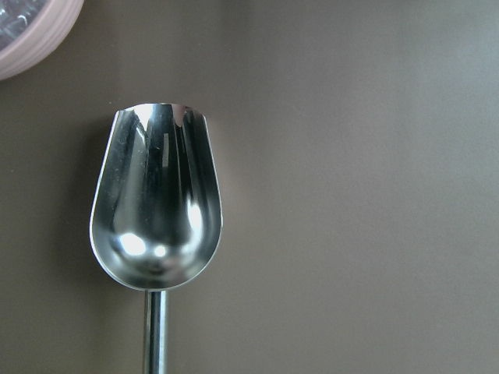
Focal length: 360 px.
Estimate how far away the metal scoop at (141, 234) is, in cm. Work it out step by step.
Real size ≈ 9.8 cm
Opposite edges: (89, 223), (215, 251)
Size in the image = sqrt((215 - 89)^2 + (251 - 223)^2) = 129 px
Depth = focal length * real size / size in the image = 360 * 9.8 / 129 = 27.3 cm
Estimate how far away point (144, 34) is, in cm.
30.7
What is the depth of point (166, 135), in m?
0.296
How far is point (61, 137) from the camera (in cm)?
30.7
